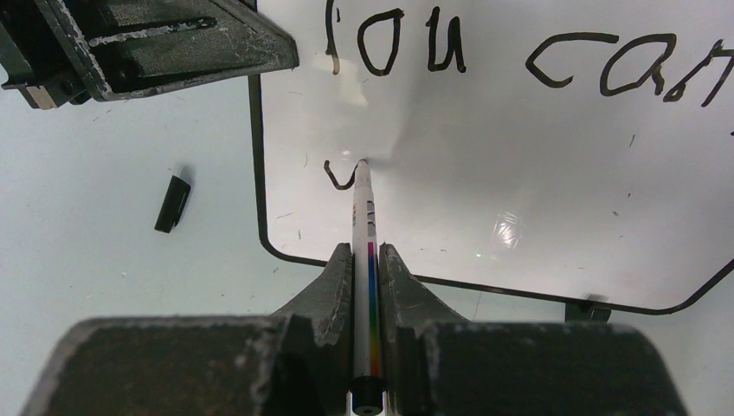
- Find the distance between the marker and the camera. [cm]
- 8.8cm.
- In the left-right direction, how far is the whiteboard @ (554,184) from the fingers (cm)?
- Right: 10.0cm.
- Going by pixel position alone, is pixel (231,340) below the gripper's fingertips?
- Yes.
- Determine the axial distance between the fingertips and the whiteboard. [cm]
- 5.6cm.
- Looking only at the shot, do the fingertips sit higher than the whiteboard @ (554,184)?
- No.
